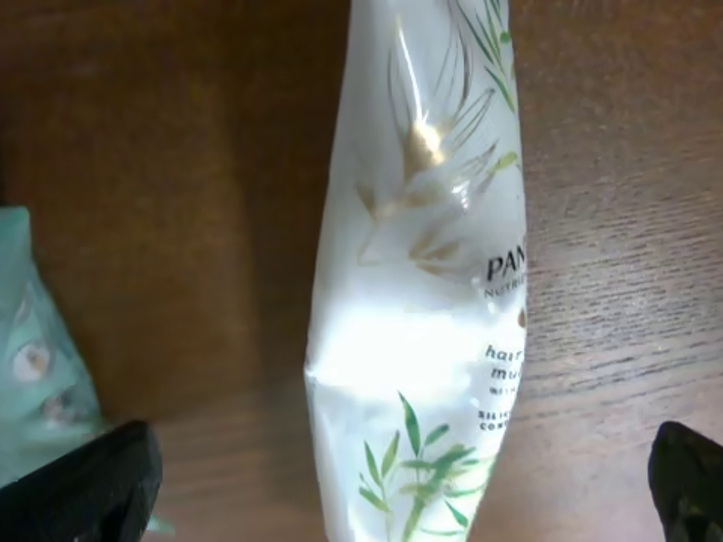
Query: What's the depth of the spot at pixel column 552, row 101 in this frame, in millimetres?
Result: around 141mm
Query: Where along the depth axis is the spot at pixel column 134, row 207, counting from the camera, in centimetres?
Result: around 14.9cm
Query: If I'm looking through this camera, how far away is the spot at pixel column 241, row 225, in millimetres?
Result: around 152mm
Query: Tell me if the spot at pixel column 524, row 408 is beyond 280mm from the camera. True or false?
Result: false
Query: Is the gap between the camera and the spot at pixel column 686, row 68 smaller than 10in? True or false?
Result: true
